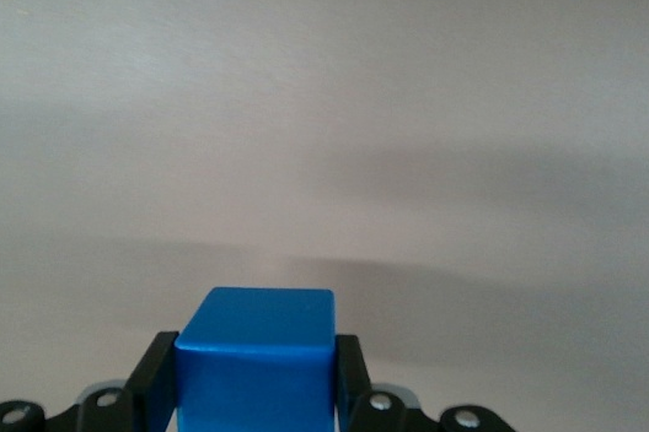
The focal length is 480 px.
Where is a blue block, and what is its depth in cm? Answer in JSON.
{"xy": [257, 347], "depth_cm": 14.0}
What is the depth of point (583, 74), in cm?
23.5
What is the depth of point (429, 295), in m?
0.262
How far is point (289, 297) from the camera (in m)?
0.172
